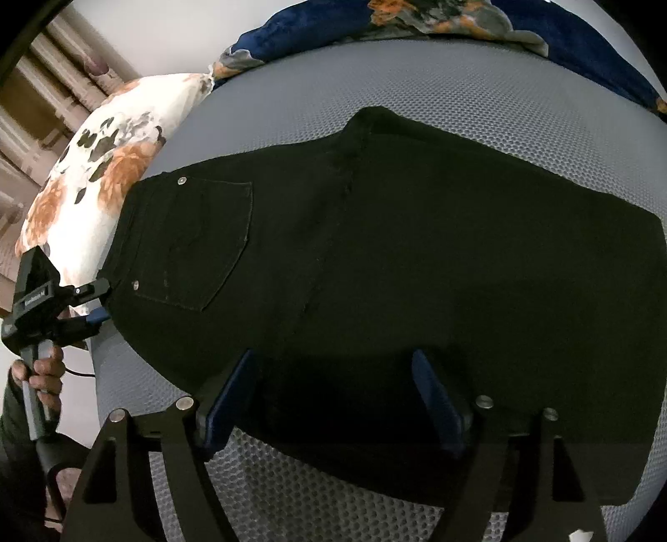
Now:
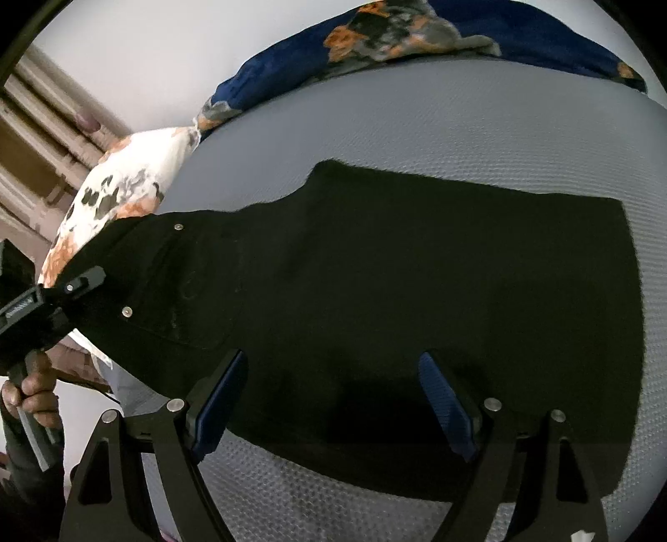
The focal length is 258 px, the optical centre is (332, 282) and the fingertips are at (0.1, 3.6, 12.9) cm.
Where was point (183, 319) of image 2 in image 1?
[174, 275]
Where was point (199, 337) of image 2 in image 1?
[191, 296]
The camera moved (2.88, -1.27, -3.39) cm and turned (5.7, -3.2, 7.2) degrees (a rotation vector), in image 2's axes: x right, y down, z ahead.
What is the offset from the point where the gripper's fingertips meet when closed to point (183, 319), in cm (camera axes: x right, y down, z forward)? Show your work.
Match in image 1: (174, 275)
Lens distortion: too large to triangulate
Depth: about 20.5 cm
Right of the camera: about -13.5 cm
Down from the camera: about 3.4 cm
Offset = (right, down, depth) - fingertips = (-13.5, 3.4, 20.5) - (0.1, 3.6, 12.9) = (-13.6, -0.2, 7.6) cm
Would the fingertips close on that exact spot? no
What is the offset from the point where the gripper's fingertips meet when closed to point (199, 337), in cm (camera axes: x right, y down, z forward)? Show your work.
Match in image 1: (191, 296)
Lens distortion: too large to triangulate
Depth: about 19.6 cm
Right of the camera: about -11.3 cm
Down from the camera: about 4.8 cm
Offset = (right, down, depth) - fingertips = (-11.3, 4.8, 19.6) - (0.1, 3.6, 12.9) = (-11.4, 1.2, 6.7) cm
Would the fingertips close on that exact spot? no
